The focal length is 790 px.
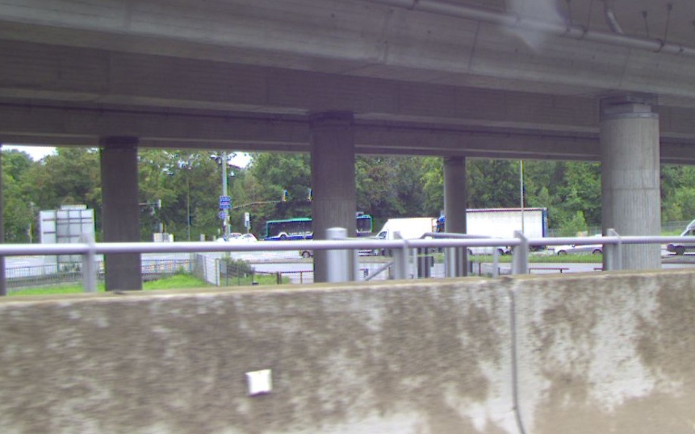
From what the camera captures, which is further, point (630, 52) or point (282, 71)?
point (282, 71)

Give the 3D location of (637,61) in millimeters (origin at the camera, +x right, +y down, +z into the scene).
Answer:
(5829, -3005, 15917)

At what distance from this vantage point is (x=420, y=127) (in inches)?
1271

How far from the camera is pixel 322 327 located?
364 cm

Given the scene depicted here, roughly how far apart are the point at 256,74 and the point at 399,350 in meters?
16.2

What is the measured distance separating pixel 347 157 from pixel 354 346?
1739 cm

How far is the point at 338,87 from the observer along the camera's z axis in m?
20.7

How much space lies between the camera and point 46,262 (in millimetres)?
57298

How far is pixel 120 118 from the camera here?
25.5 metres

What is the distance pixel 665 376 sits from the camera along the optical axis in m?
4.85

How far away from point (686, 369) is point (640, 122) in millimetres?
12404

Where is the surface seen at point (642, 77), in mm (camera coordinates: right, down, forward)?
(6012, -2734, 16142)

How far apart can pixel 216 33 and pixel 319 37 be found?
1.65m

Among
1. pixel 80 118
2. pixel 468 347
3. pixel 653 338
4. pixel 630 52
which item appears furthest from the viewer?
pixel 80 118

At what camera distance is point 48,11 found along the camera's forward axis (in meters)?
9.70

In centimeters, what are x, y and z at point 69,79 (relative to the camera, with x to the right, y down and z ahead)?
(-590, -280, 1696)

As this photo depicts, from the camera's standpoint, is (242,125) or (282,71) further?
(242,125)

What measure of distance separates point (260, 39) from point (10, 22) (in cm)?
326

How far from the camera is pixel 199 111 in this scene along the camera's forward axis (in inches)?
990

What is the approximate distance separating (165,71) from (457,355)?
15.3 meters

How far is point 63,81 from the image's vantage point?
1682 centimetres

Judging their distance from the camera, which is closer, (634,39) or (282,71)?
(634,39)

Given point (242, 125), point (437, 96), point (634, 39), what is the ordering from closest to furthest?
point (634, 39) → point (437, 96) → point (242, 125)
